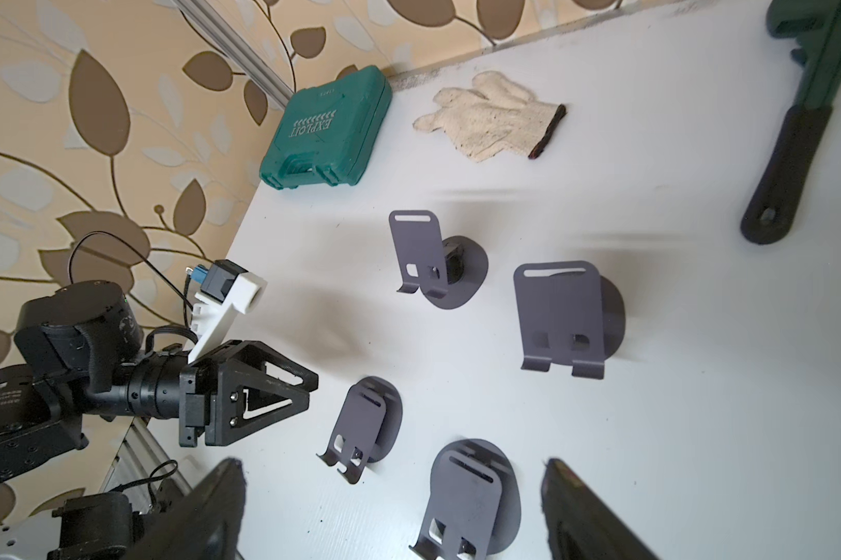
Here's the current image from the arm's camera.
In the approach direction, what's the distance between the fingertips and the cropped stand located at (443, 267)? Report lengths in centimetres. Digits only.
25.1

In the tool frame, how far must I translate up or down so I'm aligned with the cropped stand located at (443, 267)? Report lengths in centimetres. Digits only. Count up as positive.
-5.0

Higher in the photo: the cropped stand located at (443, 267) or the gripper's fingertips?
the cropped stand located at (443, 267)

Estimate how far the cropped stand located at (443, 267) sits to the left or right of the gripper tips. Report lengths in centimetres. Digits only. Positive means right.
+4.9

